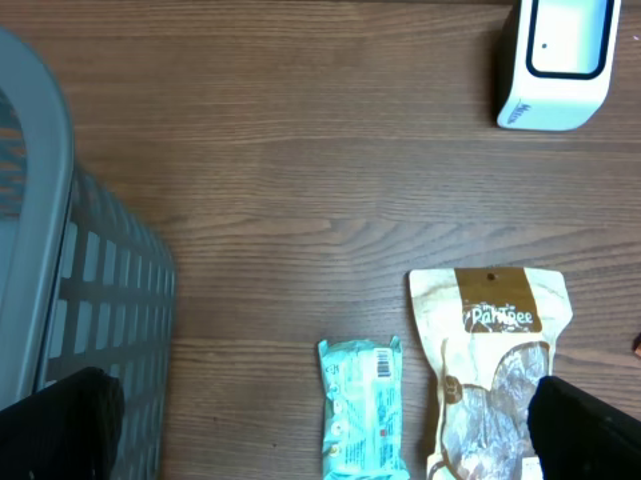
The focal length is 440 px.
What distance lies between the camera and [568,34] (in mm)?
391

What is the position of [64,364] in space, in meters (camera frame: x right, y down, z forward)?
(-0.114, 0.056, 0.192)

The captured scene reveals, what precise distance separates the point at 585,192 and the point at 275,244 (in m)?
0.32

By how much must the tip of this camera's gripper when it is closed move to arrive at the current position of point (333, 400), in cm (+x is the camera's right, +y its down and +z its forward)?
(1.2, 11.1, 29.4)

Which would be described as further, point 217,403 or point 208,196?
point 208,196

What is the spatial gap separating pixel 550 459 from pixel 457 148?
40.3cm

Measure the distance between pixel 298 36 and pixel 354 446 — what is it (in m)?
0.42

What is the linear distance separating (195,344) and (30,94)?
0.32 meters

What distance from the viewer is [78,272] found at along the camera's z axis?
20.6cm

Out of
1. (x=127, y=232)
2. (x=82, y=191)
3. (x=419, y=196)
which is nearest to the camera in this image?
(x=82, y=191)

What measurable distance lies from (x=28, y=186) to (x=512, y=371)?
0.38 meters

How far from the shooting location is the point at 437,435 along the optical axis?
0.37m

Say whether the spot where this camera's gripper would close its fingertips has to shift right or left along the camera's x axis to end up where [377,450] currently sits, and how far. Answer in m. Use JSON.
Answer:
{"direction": "right", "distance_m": 0.050}

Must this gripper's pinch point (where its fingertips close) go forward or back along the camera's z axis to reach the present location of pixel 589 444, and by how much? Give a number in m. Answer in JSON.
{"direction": "back", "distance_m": 0.020}

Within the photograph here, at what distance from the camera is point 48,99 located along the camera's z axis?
0.444ft

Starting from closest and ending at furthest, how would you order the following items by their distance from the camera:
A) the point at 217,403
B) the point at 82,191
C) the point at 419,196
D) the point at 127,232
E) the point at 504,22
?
1. the point at 82,191
2. the point at 127,232
3. the point at 217,403
4. the point at 419,196
5. the point at 504,22

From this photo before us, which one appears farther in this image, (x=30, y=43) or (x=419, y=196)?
(x=30, y=43)

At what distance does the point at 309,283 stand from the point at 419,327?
0.11m

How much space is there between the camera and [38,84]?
0.446 feet

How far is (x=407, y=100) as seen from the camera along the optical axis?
46.4 cm

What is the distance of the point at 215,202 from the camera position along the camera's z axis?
1.466 feet

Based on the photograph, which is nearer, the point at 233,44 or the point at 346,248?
the point at 346,248

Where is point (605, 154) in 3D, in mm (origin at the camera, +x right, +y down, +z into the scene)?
(298, -90, 449)

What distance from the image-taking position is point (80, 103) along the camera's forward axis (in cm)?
47.0

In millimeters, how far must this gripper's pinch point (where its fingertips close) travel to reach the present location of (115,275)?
201

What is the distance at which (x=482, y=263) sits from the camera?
431 mm

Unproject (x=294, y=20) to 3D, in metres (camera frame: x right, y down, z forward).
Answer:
(-0.029, -0.245, 0.483)
